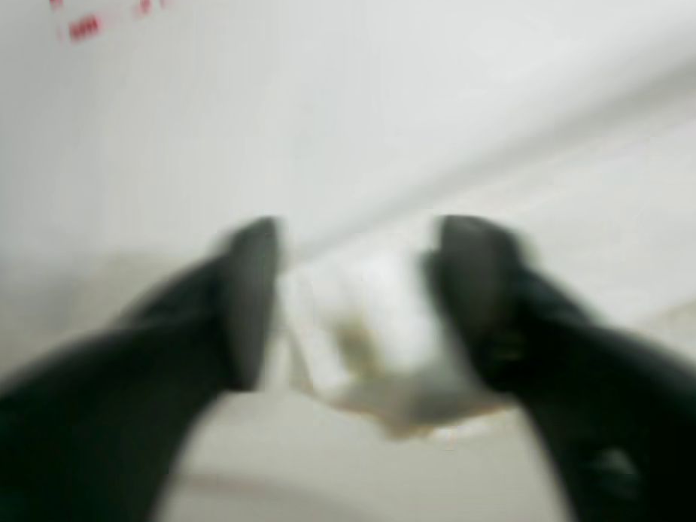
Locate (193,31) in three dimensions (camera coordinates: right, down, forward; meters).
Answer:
(-0.081, -0.120, 0.220)

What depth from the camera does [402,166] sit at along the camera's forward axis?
18.9cm

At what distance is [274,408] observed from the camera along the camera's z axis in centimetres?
22.7

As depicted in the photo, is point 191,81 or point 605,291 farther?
point 191,81

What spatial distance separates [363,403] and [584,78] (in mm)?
178

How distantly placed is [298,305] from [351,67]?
119 millimetres

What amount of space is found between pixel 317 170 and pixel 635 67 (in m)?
0.140

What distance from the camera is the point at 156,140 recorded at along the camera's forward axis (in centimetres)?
23.6

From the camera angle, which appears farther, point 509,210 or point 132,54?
point 132,54

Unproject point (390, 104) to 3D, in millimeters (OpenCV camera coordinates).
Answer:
(20, -72, 188)

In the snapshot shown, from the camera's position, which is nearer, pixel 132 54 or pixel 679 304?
pixel 679 304

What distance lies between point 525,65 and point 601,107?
0.116 ft

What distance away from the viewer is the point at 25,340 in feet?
0.952

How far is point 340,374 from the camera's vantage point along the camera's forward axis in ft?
0.692

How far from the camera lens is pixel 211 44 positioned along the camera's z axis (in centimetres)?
21.7

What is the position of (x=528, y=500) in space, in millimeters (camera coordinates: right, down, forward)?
(84, 111, 182)

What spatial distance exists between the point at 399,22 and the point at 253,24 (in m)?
0.075

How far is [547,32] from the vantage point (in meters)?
0.164

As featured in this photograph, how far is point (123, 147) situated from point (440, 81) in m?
0.184

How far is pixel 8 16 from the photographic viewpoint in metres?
0.268

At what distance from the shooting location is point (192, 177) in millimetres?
230
